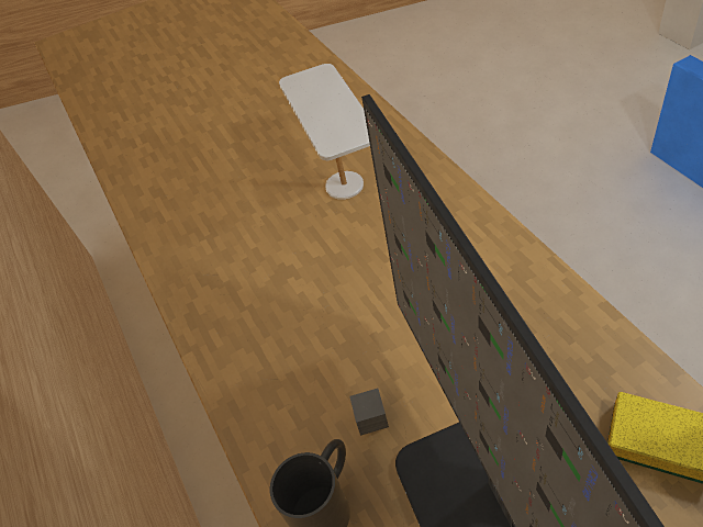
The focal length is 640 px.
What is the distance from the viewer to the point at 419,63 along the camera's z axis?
8.214ft

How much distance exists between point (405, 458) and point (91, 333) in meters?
0.93

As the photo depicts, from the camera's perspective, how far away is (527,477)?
50.0 centimetres

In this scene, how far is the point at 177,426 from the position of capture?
1.64 meters

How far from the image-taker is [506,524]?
691 millimetres

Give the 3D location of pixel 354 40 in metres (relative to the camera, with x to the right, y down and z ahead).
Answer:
(0.014, -0.937, 2.680)

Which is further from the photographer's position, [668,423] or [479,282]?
[668,423]

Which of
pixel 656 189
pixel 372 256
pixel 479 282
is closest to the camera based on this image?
pixel 479 282

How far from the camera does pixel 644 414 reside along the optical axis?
2.369 ft

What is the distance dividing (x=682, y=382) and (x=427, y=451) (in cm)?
33.1

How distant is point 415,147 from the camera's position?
113.3 centimetres

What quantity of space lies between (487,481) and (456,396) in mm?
134

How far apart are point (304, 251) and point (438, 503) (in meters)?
0.45

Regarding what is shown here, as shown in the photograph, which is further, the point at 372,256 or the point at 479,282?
the point at 372,256

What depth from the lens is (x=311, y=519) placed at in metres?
0.66

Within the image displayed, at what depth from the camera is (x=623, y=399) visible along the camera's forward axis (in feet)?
2.42

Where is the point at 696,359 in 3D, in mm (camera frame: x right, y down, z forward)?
(848, 236, 1515)

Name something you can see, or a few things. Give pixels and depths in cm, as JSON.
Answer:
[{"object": "sponge", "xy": [664, 437], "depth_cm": 70.1}, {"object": "mug", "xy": [311, 489], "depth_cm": 75.9}, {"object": "block", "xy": [369, 412], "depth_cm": 77.6}]
